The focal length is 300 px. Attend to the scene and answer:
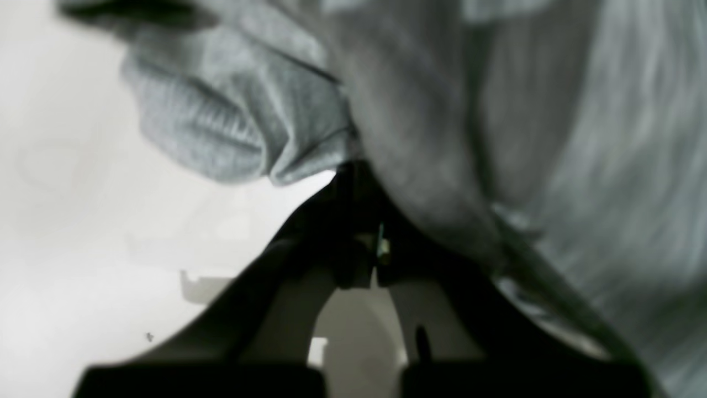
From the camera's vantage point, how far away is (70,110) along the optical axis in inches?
4.21

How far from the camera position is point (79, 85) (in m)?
0.105
